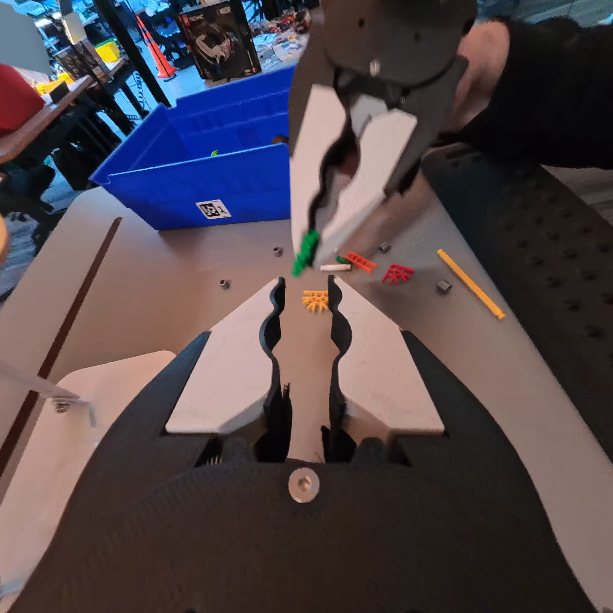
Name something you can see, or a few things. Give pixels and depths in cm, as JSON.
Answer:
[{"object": "long yellow rod", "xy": [471, 283], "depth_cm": 23.1}, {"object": "blue bin", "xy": [199, 172], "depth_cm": 29.9}, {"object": "grey table", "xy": [166, 282], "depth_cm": 35.0}, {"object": "yellow fan-shaped connector", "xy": [315, 301], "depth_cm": 26.5}, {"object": "white rod", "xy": [335, 267], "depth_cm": 28.1}, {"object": "red fan connector", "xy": [397, 274], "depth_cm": 25.6}]

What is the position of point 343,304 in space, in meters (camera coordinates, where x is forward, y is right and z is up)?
(0.108, 0.016, 0.001)

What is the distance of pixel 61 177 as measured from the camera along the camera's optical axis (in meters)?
3.32

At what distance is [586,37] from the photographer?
20.1cm

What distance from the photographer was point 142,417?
2.57 inches

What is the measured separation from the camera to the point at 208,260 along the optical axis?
350 millimetres

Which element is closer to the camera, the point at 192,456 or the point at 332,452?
the point at 192,456

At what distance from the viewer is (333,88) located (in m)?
0.15

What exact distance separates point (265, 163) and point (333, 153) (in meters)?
0.14

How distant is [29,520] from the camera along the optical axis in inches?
8.71

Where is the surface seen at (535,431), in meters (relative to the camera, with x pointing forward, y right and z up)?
(0.172, 0.153, -0.084)

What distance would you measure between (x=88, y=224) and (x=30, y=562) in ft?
1.66

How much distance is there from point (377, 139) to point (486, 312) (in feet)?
0.56

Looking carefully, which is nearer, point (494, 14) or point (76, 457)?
point (76, 457)

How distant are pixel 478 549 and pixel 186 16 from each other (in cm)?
202.2

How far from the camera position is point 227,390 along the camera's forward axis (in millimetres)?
72

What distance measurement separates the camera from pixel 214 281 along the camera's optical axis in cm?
32.6

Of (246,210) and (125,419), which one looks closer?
(125,419)
